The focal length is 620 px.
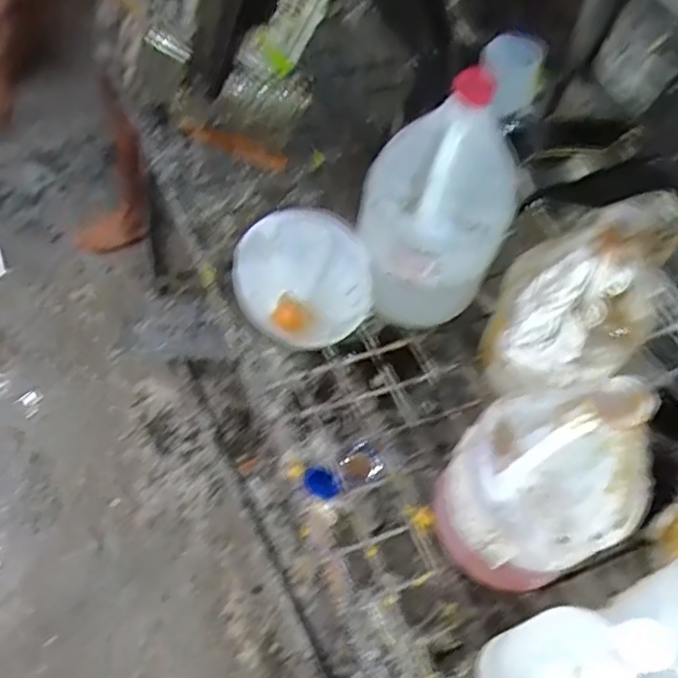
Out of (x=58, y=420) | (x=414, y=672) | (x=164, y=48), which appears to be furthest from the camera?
(x=58, y=420)

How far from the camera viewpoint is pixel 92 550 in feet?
4.408

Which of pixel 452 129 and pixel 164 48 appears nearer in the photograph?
pixel 452 129

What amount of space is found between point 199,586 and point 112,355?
0.623 metres

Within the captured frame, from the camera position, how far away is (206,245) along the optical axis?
0.854 meters

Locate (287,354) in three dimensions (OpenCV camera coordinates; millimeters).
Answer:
(-65, 20, 778)

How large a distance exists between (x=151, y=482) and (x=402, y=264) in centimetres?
100.7

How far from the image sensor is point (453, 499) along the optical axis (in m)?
0.602

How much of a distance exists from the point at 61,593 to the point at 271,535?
45.7 centimetres

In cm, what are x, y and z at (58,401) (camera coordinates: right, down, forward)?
(-71.4, 15.9, 157.3)

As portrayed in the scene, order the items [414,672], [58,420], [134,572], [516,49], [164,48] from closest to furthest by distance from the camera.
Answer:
[414,672] < [164,48] < [516,49] < [134,572] < [58,420]

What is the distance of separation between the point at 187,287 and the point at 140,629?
78.2cm

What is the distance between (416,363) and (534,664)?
1.275 ft

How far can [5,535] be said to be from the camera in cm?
134.0

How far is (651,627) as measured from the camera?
1.322 feet

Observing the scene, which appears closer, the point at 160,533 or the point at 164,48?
the point at 164,48

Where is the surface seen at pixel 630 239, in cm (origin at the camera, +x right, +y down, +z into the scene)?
(26.2, -9.0, 55.7)

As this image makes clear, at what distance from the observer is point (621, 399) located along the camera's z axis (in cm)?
46.5

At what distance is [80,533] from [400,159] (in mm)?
1129

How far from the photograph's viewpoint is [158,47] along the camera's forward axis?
749mm

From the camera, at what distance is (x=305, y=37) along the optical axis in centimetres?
80.6

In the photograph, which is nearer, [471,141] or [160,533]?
[471,141]

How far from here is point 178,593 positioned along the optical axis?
52.27 inches
